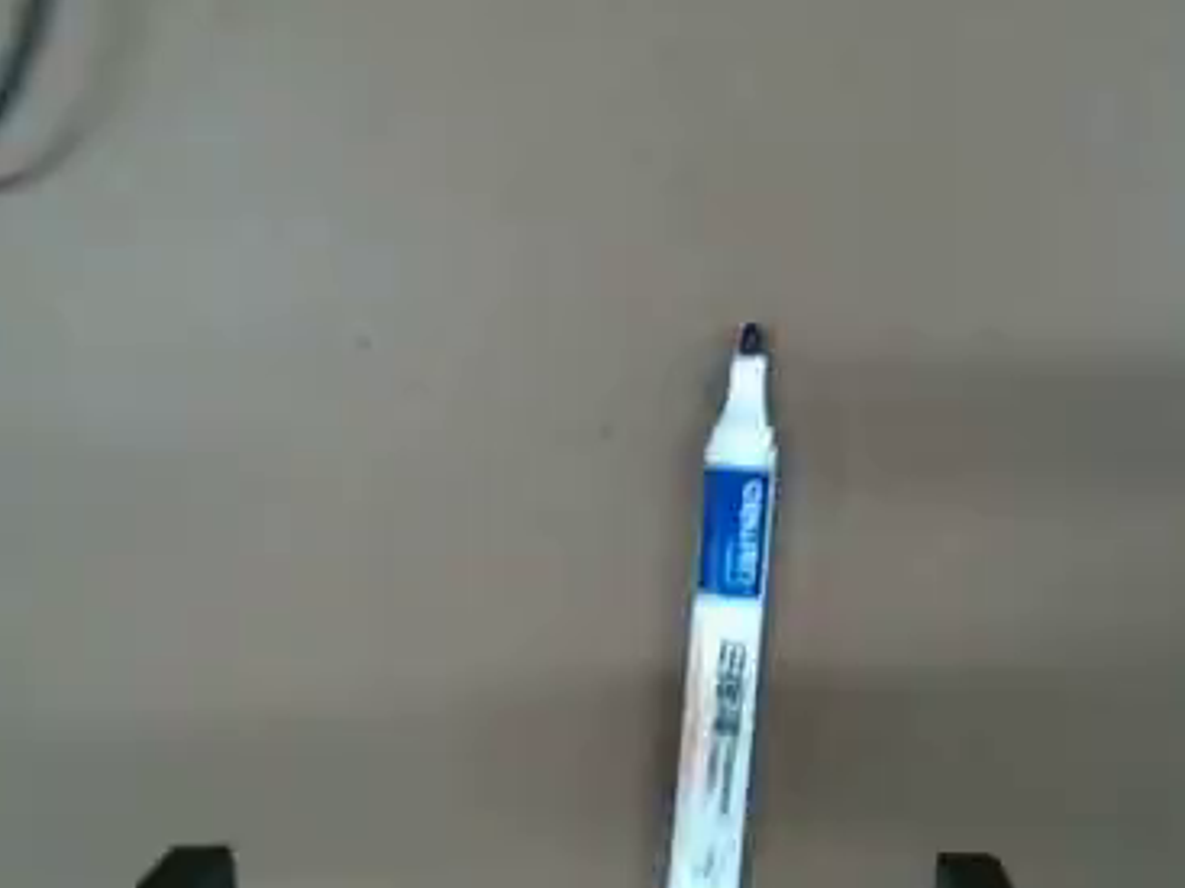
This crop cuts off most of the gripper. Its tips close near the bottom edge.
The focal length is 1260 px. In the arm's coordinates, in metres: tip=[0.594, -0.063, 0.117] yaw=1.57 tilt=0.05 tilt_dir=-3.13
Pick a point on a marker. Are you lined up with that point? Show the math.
Marker: pixel (718, 650)
Going straight down, the gripper lands at: (630, 657)
Offset right in the image ~ 0.019 m
Offset up in the image ~ 0.004 m
Image right, in the arm's axes = (cos(yaw), sin(yaw)) = (cos(1.57), sin(1.57)) = (0.001, 1.000)
Image up, in the arm's axes = (-sin(yaw), cos(yaw)) = (-1.000, 0.001)
Move = offset right * image right + offset up * image up = 0.019 * (0.001, 1.000) + 0.004 * (-1.000, 0.001) = (-0.004, 0.019) m
New position = tip + move = (0.594, -0.063) + (-0.004, 0.019) = (0.590, -0.044) m
Distance to move = sqrt((-0.004)**2 + 0.019**2) = 0.019 m
Lined up (within 0.02 m)? 0.019 < 0.02, so yes
